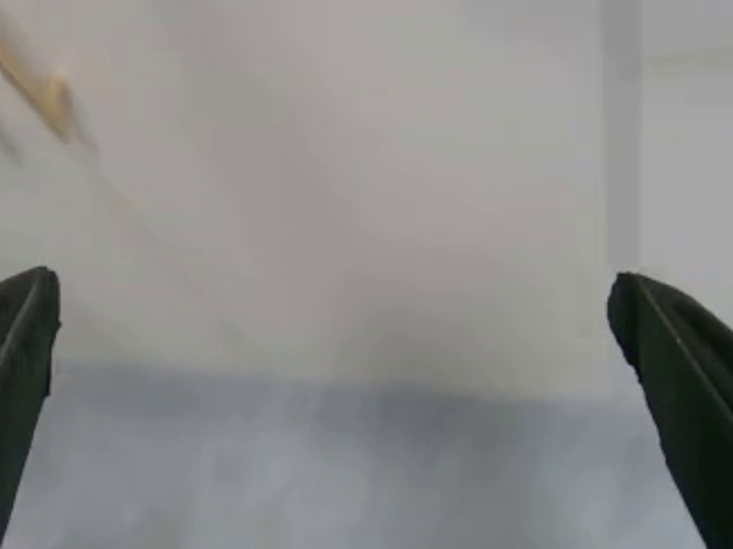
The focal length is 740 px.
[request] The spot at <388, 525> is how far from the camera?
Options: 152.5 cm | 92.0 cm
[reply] 92.0 cm
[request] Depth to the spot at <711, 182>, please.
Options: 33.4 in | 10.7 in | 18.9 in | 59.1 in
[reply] 18.9 in
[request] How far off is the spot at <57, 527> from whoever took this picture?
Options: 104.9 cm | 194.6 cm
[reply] 104.9 cm
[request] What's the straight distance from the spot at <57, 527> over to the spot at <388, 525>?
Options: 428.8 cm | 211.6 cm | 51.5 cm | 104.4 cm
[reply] 51.5 cm
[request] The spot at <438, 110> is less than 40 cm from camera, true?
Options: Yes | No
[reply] No
